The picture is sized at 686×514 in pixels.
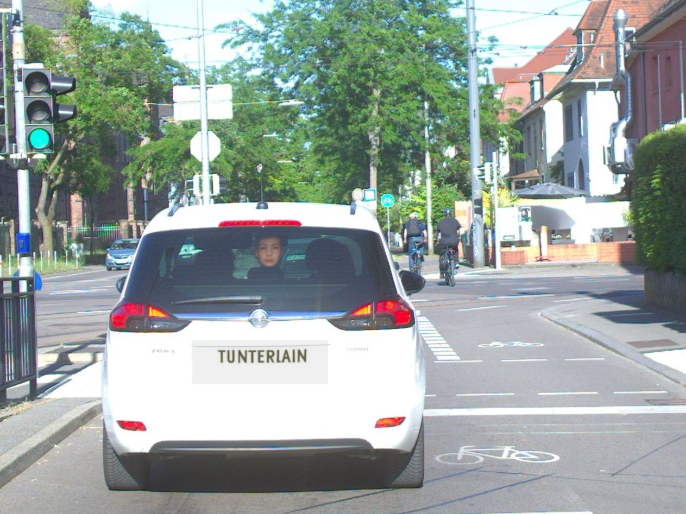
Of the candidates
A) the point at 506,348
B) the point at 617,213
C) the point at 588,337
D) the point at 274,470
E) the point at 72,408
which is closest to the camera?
the point at 274,470

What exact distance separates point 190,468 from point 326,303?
6.02 feet

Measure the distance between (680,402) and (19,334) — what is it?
17.9 feet

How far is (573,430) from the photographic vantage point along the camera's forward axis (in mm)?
13544

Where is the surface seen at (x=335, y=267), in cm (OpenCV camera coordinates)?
(-4, 6, 972)

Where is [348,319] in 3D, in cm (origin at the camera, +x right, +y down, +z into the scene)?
(3, 32, 971)

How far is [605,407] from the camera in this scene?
15.2 m

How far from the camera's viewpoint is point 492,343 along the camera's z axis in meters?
23.1

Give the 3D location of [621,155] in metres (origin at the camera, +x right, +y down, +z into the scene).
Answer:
(11.88, -4.31, 79.13)

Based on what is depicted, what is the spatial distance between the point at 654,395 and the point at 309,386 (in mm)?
7076

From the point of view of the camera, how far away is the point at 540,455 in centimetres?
1219

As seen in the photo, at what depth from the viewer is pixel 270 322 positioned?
9.42m

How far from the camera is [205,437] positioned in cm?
952

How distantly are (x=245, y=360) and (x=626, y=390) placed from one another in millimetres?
7745

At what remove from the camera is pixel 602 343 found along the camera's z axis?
74.4 ft

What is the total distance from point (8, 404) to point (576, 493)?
5446 mm

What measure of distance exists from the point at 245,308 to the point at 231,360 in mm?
272

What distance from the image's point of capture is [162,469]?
10.3m

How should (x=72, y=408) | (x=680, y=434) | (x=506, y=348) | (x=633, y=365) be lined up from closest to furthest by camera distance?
(x=680, y=434) → (x=72, y=408) → (x=633, y=365) → (x=506, y=348)

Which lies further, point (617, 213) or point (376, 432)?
point (617, 213)

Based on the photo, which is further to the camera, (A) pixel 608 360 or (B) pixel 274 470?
(A) pixel 608 360

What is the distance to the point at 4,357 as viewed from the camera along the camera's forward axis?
45.5ft

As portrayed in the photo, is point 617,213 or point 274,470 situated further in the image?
point 617,213
